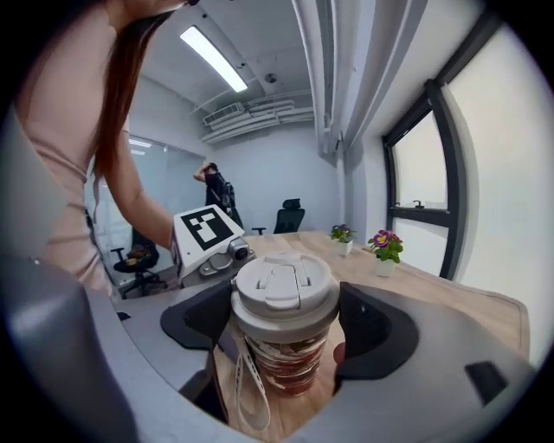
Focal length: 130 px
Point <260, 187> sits 9 feet from the camera.
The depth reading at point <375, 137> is 4 feet.
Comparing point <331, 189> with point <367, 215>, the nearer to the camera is point <367, 215>.
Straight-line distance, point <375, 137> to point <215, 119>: 10 feet.
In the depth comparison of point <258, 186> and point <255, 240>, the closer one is point <255, 240>.
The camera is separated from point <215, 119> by 7 feet.
